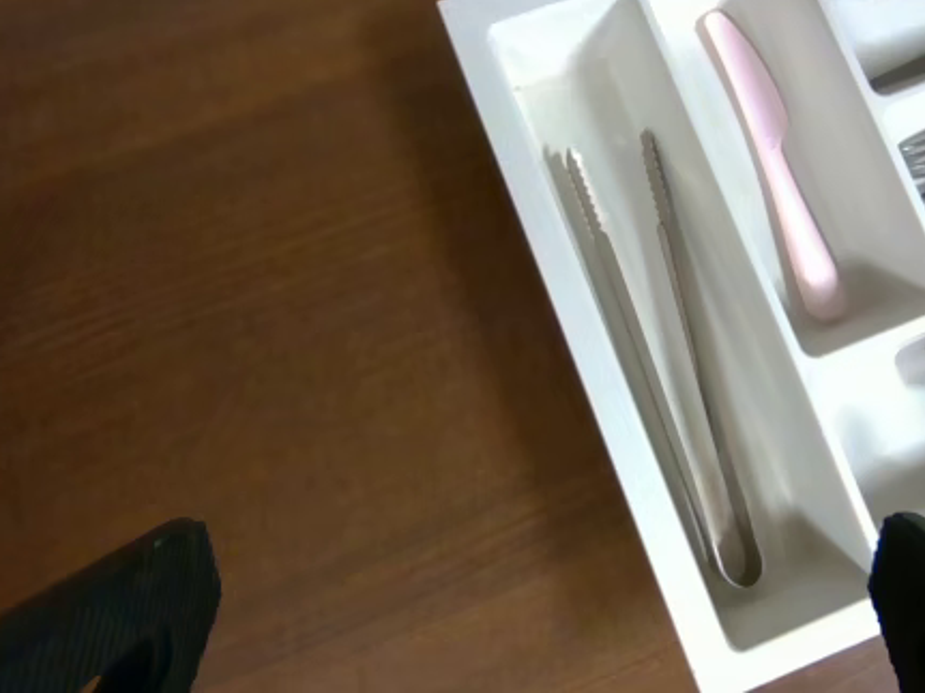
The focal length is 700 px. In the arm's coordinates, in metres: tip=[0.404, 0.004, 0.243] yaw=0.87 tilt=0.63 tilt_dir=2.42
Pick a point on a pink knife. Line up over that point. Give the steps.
Pink knife: at (741, 63)
Where the gripper would land: (539, 463)
Offset right in the picture ~ 0.106 m
Offset up in the picture ~ 0.211 m
Picture right, in the arm's axes = (cos(yaw), sin(yaw)) = (cos(0.87), sin(0.87)) = (0.645, 0.764)
Picture up, in the arm's axes = (-sin(yaw), cos(yaw)) = (-0.764, 0.645)
Move = offset right * picture right + offset up * picture up = 0.106 * (0.645, 0.764) + 0.211 * (-0.764, 0.645) = (-0.093, 0.217) m
Goal = tip + move = (0.404, 0.004) + (-0.093, 0.217) = (0.311, 0.221) m
Length of the move = sqrt((-0.093)**2 + 0.217**2) = 0.236 m
Already lined up (within 0.02 m)? 0.236 >= 0.02, so no
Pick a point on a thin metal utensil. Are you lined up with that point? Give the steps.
Thin metal utensil: at (715, 500)
Where the gripper would land: (539, 463)
Offset right in the picture ~ 0.087 m
Offset up in the picture ~ -0.017 m
Picture right, in the arm's axes = (cos(yaw), sin(yaw)) = (cos(0.87), sin(0.87)) = (0.645, 0.764)
Picture up, in the arm's axes = (-sin(yaw), cos(yaw)) = (-0.764, 0.645)
Move = offset right * picture right + offset up * picture up = 0.087 * (0.645, 0.764) + (-0.017) * (-0.764, 0.645) = (0.069, 0.056) m
Goal = tip + move = (0.404, 0.004) + (0.069, 0.056) = (0.473, 0.060) m
Length of the move = sqrt(0.069**2 + 0.056**2) = 0.089 m
Lined up (within 0.02 m)? 0.089 >= 0.02, so no
